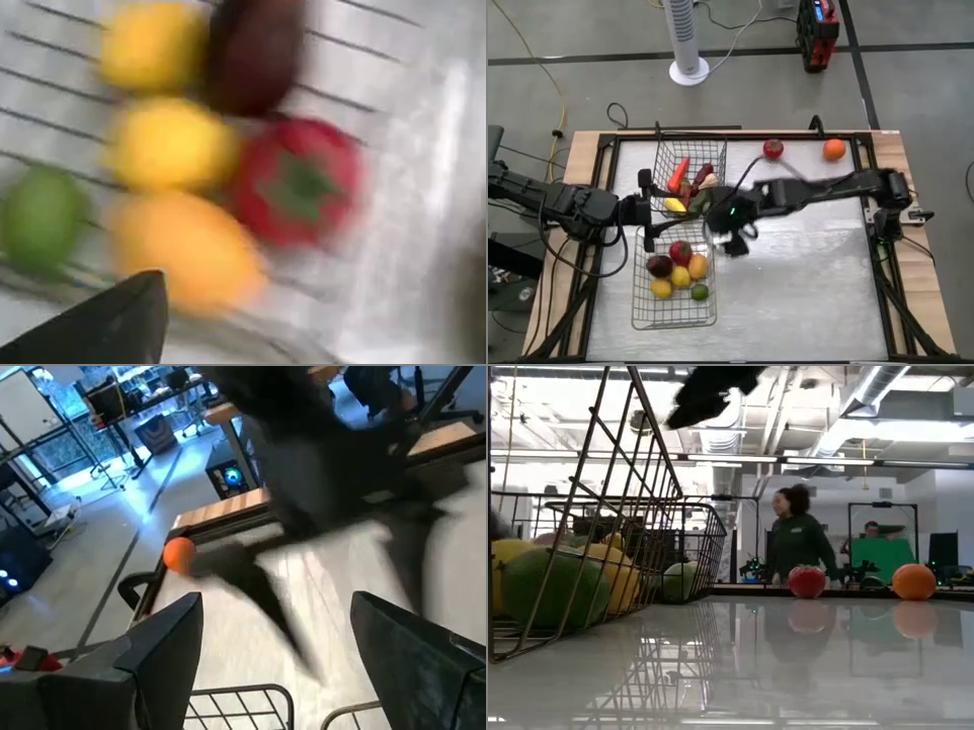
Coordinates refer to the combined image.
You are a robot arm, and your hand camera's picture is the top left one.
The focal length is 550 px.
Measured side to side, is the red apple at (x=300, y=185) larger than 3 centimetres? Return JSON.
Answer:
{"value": true}
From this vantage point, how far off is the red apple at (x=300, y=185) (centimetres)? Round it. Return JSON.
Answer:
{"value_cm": 26}
